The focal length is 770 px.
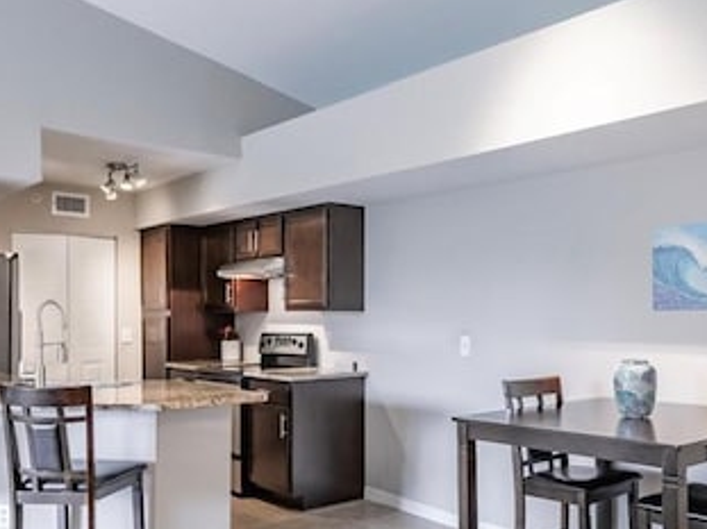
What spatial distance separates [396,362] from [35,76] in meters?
2.78

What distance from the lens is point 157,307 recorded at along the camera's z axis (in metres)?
6.66

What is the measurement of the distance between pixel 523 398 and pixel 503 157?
3.80ft

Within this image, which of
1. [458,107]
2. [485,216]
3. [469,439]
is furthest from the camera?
[485,216]

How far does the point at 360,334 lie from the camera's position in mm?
5386

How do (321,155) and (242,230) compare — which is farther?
(242,230)

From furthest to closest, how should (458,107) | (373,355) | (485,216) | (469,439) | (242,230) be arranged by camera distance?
1. (242,230)
2. (373,355)
3. (485,216)
4. (458,107)
5. (469,439)

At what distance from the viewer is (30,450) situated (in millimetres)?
3428

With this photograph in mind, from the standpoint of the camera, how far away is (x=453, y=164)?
153 inches

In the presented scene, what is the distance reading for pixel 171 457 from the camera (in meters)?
3.81

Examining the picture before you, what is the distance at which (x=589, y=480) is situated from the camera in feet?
10.1

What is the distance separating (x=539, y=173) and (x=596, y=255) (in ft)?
1.85

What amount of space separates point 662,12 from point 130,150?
3.74 metres

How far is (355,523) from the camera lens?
4666 millimetres

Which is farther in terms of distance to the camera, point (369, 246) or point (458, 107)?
point (369, 246)

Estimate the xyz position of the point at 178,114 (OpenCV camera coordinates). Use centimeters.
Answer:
(-113, -98, 543)

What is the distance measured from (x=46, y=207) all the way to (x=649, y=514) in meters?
5.43

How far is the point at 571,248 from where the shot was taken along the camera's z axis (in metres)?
3.93

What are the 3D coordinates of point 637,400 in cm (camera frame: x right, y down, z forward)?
(113, 54, 290)

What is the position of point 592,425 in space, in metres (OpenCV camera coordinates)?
(0.90, 0.61, 2.76)

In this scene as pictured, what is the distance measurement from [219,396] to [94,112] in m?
2.29

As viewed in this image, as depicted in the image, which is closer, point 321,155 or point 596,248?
point 596,248

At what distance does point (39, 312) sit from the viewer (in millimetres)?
6525
